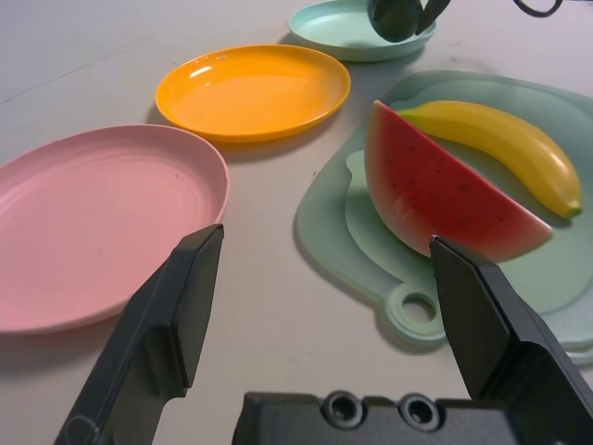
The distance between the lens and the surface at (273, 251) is 0.255 metres.
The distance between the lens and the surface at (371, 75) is 0.428 metres.
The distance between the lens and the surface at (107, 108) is 0.420 metres.
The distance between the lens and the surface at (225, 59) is 0.448 metres.
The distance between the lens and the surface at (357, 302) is 0.222 metres.
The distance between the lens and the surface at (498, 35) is 0.486 metres.
